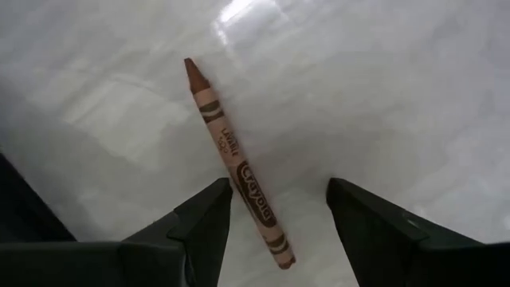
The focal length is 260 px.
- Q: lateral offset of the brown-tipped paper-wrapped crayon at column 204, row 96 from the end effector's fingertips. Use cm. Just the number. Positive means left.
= 3.0
